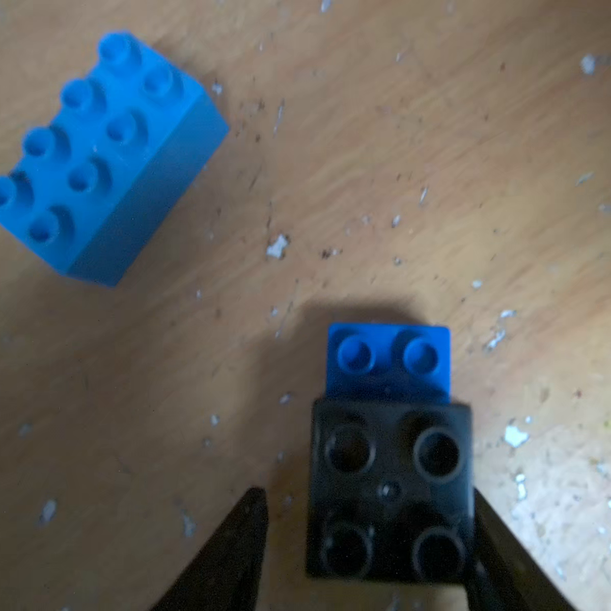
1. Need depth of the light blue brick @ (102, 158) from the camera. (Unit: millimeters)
Roughly 91 millimeters.
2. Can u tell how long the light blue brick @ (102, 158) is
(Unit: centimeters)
Roughly 5.9 centimeters.
